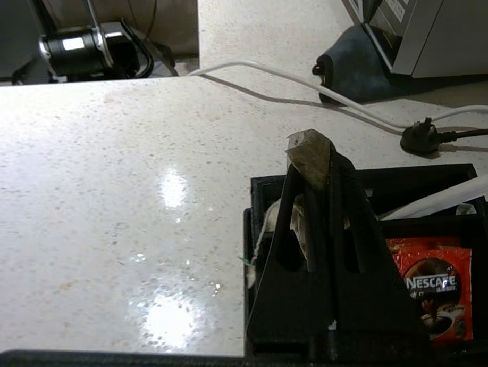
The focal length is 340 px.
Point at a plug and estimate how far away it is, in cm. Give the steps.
Position in the image: (422, 139)
Endpoints: (418, 121), (435, 151)
Size in the image = √((435 - 418)² + (151 - 121)²) = 34 px
True size ≈ 3.8 cm
Distance = focal length × true size / size in the image = 340 × 3.8 / 34 = 38.0 cm
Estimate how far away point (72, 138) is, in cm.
33.6
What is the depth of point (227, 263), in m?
0.28
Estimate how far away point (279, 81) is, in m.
0.41
